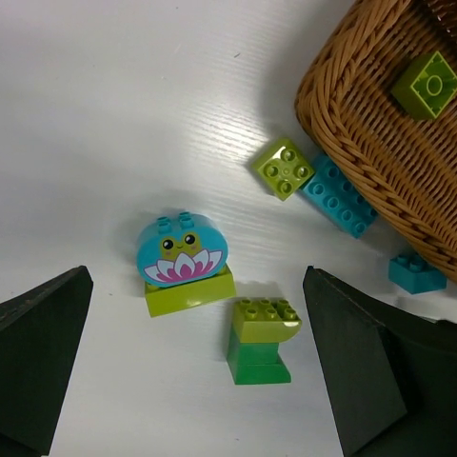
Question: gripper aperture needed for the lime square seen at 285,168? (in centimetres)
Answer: About 3.2 centimetres.

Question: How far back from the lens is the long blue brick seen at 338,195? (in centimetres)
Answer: Estimated at 27.7 centimetres.

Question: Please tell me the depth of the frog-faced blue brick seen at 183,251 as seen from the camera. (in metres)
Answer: About 0.255 metres from the camera.

